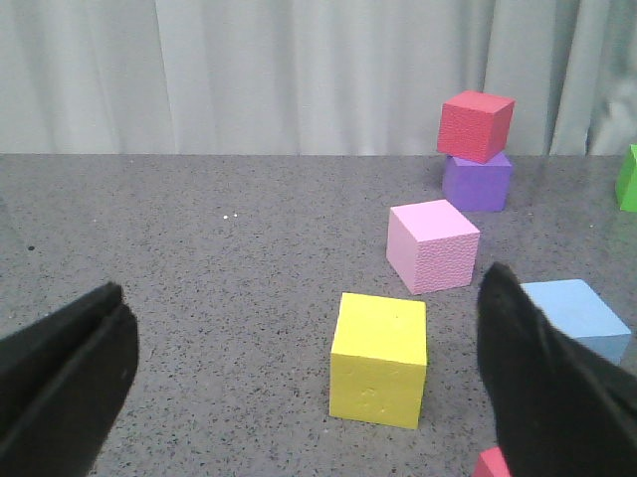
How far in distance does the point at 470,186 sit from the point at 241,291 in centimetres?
28.9

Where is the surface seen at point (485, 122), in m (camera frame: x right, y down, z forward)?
(0.179, -0.101, 0.529)

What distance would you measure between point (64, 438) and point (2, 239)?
1.807ft

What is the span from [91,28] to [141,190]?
226 millimetres

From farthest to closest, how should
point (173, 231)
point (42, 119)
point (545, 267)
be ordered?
1. point (42, 119)
2. point (173, 231)
3. point (545, 267)

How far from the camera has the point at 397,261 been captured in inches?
18.42

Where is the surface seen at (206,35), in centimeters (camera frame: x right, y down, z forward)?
(-14.8, -23.8, 64.5)

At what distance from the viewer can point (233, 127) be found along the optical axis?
70.9 cm

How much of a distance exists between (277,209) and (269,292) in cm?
15.6

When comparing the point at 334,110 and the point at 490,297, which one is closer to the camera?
the point at 490,297

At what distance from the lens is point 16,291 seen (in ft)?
1.493

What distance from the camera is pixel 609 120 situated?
70.2 cm

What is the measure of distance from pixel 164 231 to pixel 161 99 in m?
0.238

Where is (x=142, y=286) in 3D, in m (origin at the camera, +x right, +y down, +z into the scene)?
(-0.166, 0.066, 0.461)

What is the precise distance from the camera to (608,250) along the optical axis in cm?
50.9

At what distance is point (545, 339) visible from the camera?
7.9 centimetres

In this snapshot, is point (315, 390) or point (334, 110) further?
point (334, 110)

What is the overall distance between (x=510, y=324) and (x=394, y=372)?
23.0cm

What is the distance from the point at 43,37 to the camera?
65.6 cm

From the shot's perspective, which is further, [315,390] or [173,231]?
[173,231]

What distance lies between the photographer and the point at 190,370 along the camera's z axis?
374 mm

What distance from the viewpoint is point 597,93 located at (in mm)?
691

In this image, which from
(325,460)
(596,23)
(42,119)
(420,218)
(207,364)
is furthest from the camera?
(42,119)
